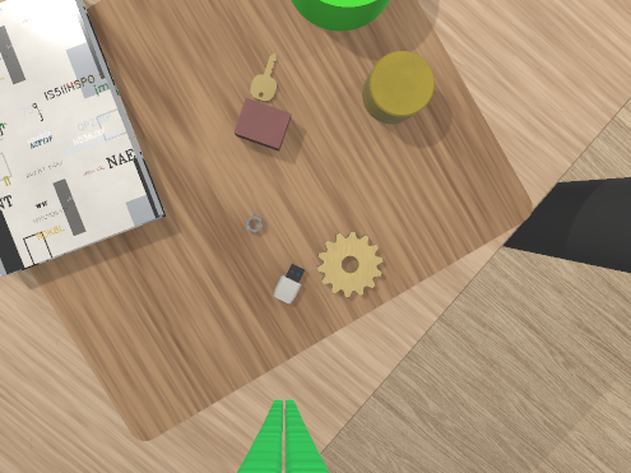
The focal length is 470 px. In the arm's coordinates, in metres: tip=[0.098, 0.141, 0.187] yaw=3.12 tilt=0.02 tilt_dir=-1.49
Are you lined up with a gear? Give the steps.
Gear: pixel (358, 273)
Going straight down, the gripper lands at: (286, 272)
Error right in the picture ≈ 0.060 m
Error up in the picture ≈ 0.001 m
Picture right, in the arm's axes = (cos(yaw), sin(yaw)) = (cos(3.12), sin(3.12)) = (-1.000, 0.022)
Picture up, in the arm's axes = (-sin(yaw), cos(yaw)) = (-0.022, -1.000)
Move = error right × picture right + error up × picture up = 0.060 × (-1.000, 0.022) + 0.001 × (-0.022, -1.000) = (-0.060, 0.000) m
Target = tip + move = (0.098, 0.141) + (-0.060, 0.000) = (0.038, 0.141) m
Length of the move = √((-0.060)² + 0.000²) = 0.060 m
Lined up (within 0.02 m)? 0.060 ≥ 0.02, so no
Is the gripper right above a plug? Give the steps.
Plug: pixel (290, 284)
Going straight down, the gripper lands at: (286, 272)
Error right in the picture ≈ 0.003 m
Error up in the picture ≈ -0.009 m
Picture right, in the arm's axes = (cos(yaw), sin(yaw)) = (cos(3.12), sin(3.12)) = (-1.000, 0.022)
Picture up, in the arm's axes = (-sin(yaw), cos(yaw)) = (-0.022, -1.000)
Move = error right × picture right + error up × picture up = 0.003 × (-1.000, 0.022) + (-0.009) × (-0.022, -1.000) = (-0.003, 0.009) m
Target = tip + move = (0.098, 0.141) + (-0.003, 0.009) = (0.095, 0.150) m
Length of the move = √((-0.003)² + 0.009²) = 0.009 m
Lined up (within 0.02 m)? 0.009 < 0.02, so yes
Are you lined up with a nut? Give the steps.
Nut: pixel (259, 219)
Going straight down, the gripper lands at: (286, 272)
Error right in the picture ≈ -0.022 m
Error up in the picture ≈ 0.044 m
Picture right, in the arm's axes = (cos(yaw), sin(yaw)) = (cos(3.12), sin(3.12)) = (-1.000, 0.022)
Picture up, in the arm's axes = (-sin(yaw), cos(yaw)) = (-0.022, -1.000)
Move = error right × picture right + error up × picture up = -0.022 × (-1.000, 0.022) + 0.044 × (-0.022, -1.000) = (0.021, -0.044) m
Target = tip + move = (0.098, 0.141) + (0.021, -0.044) = (0.119, 0.097) m
Length of the move = √(0.021² + (-0.044)²) = 0.049 m
Lined up (within 0.02 m)? 0.049 ≥ 0.02, so no
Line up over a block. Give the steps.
Block: pixel (263, 124)
Going straight down, the gripper lands at: (286, 272)
Error right in the picture ≈ -0.020 m
Error up in the picture ≈ 0.119 m
Picture right, in the arm's axes = (cos(yaw), sin(yaw)) = (cos(3.12), sin(3.12)) = (-1.000, 0.022)
Picture up, in the arm's axes = (-sin(yaw), cos(yaw)) = (-0.022, -1.000)
Move = error right × picture right + error up × picture up = -0.020 × (-1.000, 0.022) + 0.119 × (-0.022, -1.000) = (0.017, -0.119) m
Target = tip + move = (0.098, 0.141) + (0.017, -0.119) = (0.115, 0.022) m
Length of the move = √(0.017² + (-0.119)²) = 0.120 m
Lined up to begin with (within 0.02 m)? 0.120 ≥ 0.02, so no
